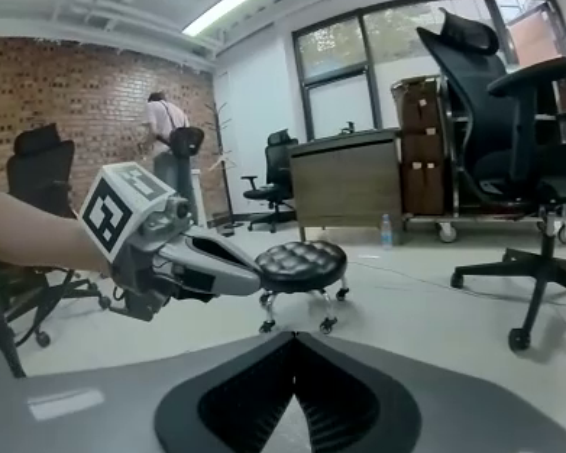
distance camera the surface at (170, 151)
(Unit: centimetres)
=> That's 192.4 centimetres.
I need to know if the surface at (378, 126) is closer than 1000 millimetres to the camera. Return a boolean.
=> False
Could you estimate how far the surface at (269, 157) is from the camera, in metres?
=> It's roughly 2.712 metres from the lens.
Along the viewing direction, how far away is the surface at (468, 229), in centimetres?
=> Looks like 138.9 centimetres.
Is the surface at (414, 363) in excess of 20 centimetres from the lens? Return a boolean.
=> False
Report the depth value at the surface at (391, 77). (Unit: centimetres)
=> Maybe 208.4 centimetres.
